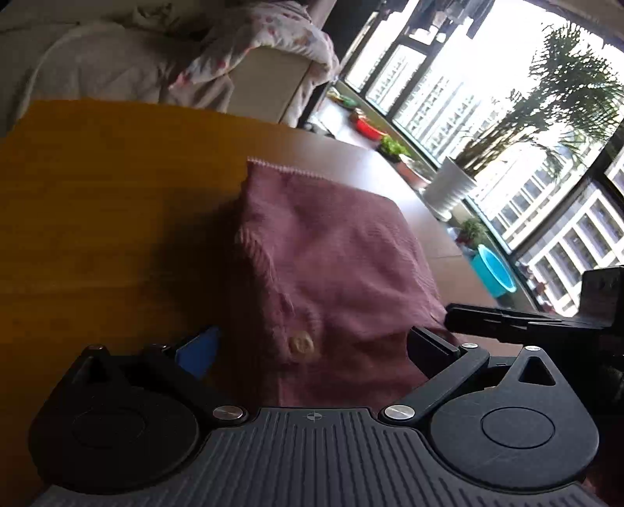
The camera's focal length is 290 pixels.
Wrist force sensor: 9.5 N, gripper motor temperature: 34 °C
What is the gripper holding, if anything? Nothing that can be clearly seen.
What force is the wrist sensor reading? The wrist force sensor reads 9.5 N.
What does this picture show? It shows a robot gripper in front of a folded pink piece of fabric on a wooden table in a room with large windows.
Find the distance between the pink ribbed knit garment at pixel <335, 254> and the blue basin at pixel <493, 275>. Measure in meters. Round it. My estimate is 1.67 m.
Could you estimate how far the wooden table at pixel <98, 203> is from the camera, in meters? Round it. It's roughly 0.17 m from the lens.
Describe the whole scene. A folded pink cloth item with a button lies on a wooden table, with a dark open gripper in front of it. Behind the table, a floral cloth is draped over a piece of furniture. Potted plants and plastic basins sit beside large windows that look out on tall buildings.
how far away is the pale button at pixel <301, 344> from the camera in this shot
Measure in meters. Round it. 0.14 m.
